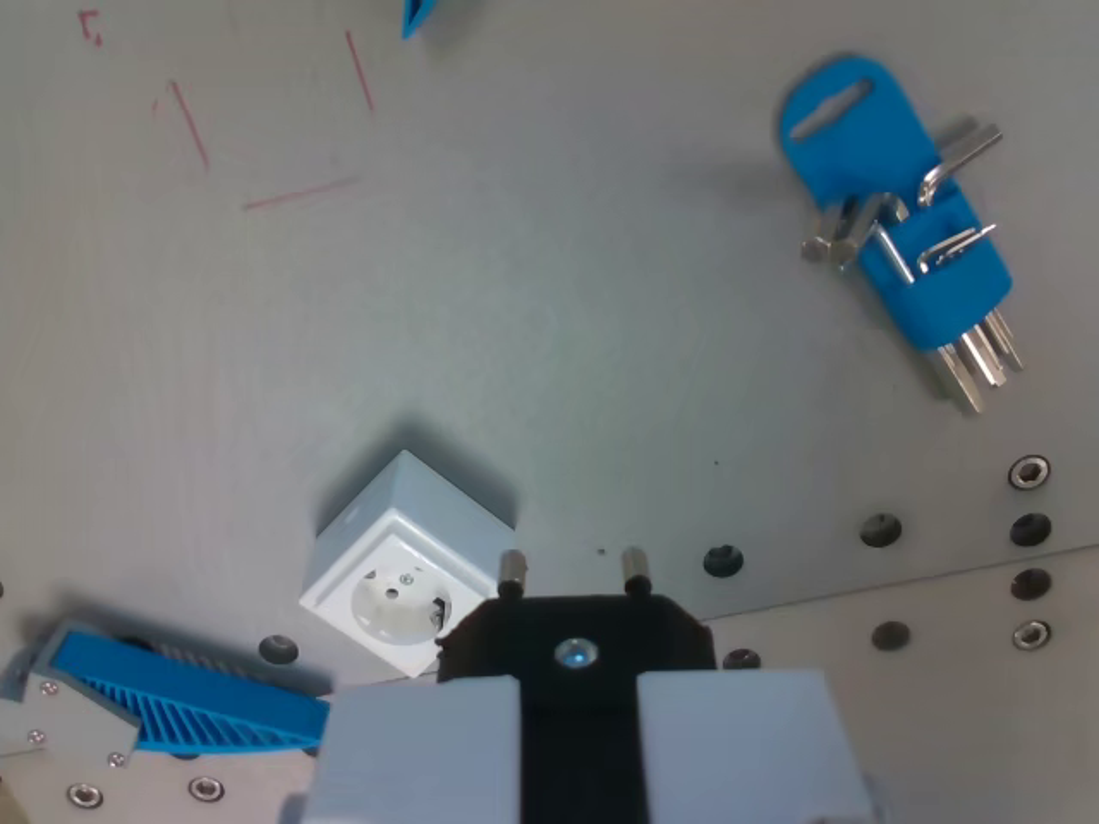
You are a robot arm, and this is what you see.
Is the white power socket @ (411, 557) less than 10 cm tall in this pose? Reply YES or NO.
YES

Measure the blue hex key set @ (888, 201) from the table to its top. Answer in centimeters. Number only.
4.5

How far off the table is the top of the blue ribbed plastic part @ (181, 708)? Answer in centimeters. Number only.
3.3

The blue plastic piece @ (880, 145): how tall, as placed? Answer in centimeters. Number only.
2.3

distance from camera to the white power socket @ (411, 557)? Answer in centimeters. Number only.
40.7

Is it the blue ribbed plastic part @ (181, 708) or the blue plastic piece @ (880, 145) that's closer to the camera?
blue plastic piece

